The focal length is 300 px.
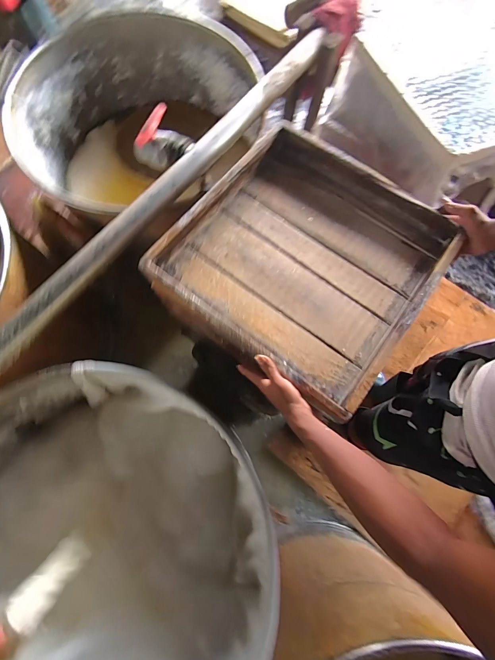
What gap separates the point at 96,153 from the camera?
3.809 ft

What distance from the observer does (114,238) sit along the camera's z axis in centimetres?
70.8

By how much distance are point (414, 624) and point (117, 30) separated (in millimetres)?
1868

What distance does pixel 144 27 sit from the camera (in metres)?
1.027

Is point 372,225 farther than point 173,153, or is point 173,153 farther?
point 173,153

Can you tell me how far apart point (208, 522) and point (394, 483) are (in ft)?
1.869

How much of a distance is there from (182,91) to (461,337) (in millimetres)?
1671

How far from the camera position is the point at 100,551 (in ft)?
2.336

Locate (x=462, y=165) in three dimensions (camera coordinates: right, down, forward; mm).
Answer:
(520, -397, 714)

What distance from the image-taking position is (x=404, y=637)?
566 millimetres

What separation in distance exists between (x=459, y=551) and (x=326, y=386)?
1.085 ft

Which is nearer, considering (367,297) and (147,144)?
(367,297)

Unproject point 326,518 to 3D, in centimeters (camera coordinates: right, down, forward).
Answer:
(32.4, 77.1, 120.8)

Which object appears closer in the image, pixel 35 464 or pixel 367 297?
pixel 367 297

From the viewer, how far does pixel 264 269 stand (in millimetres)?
672

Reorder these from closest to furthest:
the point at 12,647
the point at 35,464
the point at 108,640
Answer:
the point at 12,647 < the point at 108,640 < the point at 35,464

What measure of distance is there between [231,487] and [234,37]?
4.773 feet

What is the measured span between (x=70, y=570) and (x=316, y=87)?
157.0 centimetres

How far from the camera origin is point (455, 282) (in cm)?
156.9

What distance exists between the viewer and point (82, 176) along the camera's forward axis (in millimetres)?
1130

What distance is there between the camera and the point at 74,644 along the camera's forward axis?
63.1 centimetres

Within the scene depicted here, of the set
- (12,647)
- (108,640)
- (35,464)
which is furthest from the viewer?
(35,464)

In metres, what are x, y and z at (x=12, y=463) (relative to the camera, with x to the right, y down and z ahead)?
(-0.615, 0.350, 0.774)
